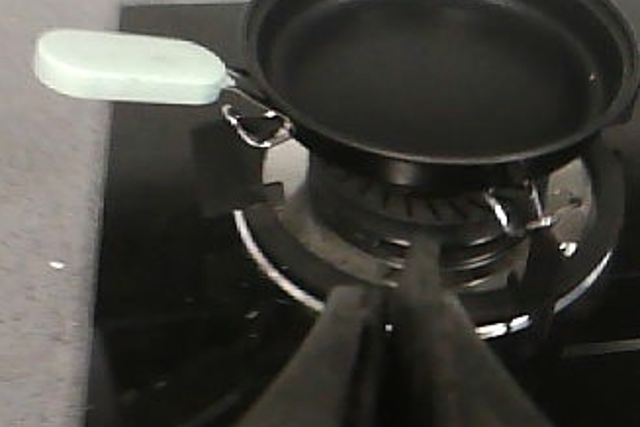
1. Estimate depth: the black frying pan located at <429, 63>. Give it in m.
Close to 0.422 metres.
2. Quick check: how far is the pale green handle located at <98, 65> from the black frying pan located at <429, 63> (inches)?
Best guess: 6.0 inches.
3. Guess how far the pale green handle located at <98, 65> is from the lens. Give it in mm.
319 millimetres or so.
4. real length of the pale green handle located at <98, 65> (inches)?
About 2.5 inches.
